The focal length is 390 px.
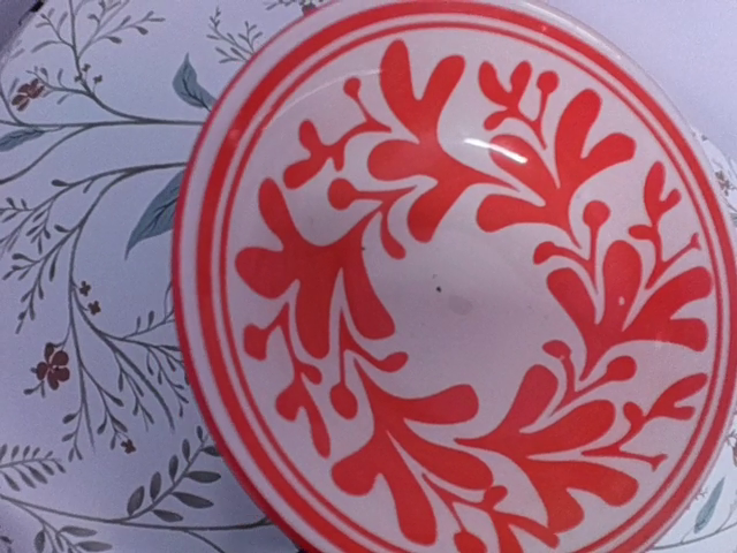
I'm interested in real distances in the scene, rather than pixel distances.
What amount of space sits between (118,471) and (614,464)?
0.123m

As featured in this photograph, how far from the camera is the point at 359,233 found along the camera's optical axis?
92 mm

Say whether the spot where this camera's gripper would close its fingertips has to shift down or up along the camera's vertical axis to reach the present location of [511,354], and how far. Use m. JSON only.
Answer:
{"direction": "up", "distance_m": 0.031}

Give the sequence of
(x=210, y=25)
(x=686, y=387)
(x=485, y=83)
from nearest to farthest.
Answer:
1. (x=686, y=387)
2. (x=485, y=83)
3. (x=210, y=25)

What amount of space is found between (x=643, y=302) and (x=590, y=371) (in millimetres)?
22

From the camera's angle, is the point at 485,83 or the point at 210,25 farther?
the point at 210,25

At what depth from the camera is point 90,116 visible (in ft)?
0.350

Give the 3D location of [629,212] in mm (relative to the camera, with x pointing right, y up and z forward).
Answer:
(67, 15, 84)

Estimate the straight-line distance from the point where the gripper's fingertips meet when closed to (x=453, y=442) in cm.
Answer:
2.9

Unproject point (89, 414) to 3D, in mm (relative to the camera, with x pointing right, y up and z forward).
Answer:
(-78, -41, 87)

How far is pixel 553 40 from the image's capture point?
74 mm

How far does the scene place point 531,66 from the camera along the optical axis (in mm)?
80

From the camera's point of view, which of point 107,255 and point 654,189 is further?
point 107,255

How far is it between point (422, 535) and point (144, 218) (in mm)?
107

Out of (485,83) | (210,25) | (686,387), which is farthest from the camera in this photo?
(210,25)

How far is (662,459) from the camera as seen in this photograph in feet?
0.186

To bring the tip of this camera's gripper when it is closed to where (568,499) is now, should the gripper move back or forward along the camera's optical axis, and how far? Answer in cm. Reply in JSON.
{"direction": "back", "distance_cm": 3.5}

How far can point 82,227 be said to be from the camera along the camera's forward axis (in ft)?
0.324

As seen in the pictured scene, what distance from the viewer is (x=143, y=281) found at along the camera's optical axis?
0.324 ft

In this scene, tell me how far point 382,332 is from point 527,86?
6.9 centimetres

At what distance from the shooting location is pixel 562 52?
0.075 m

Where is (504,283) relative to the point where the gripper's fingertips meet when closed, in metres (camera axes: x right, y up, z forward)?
(0.036, 0.048, 0.003)

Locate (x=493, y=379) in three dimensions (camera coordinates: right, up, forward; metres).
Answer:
(0.031, -0.026, 0.088)

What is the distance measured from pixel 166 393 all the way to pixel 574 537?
0.331 ft

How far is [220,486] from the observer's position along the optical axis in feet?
0.295

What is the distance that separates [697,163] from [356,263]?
0.289 ft

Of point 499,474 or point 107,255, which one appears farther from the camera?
point 107,255
